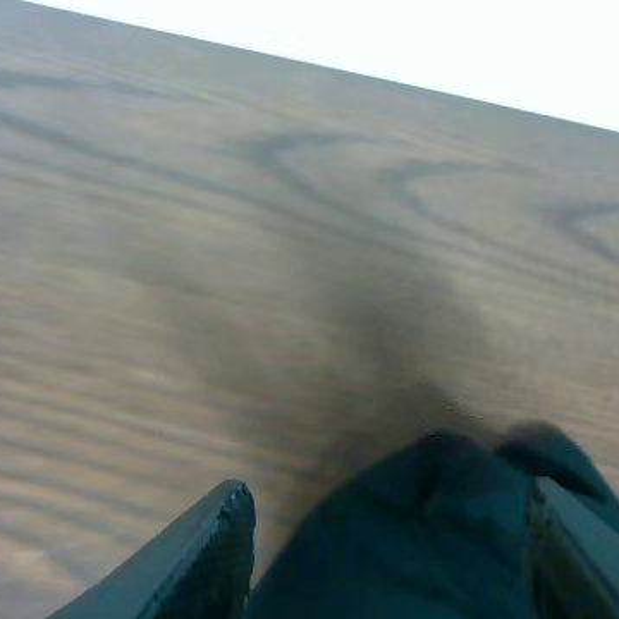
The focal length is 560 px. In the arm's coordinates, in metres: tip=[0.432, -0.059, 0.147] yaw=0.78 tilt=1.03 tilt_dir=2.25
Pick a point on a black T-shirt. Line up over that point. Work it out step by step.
Black T-shirt: at (459, 527)
Going straight down, the gripper lands at: (307, 597)
Gap right in the image ≈ 0.063 m
Gap up in the image ≈ 0.030 m
Image right, in the arm's axes = (cos(yaw), sin(yaw)) = (cos(0.78), sin(0.78)) = (0.711, 0.703)
Image up, in the arm's axes = (-sin(yaw), cos(yaw)) = (-0.703, 0.711)
Move = gap right · image right + gap up · image up = 0.063 · (0.711, 0.703) + 0.030 · (-0.703, 0.711) = (0.024, 0.066) m
New position = tip + move = (0.432, -0.059) + (0.024, 0.066) = (0.456, 0.007) m
Distance to move = √(0.024² + 0.066²) = 0.070 m
Lined up before moving (within 0.02 m)? 0.070 ≥ 0.02, so no
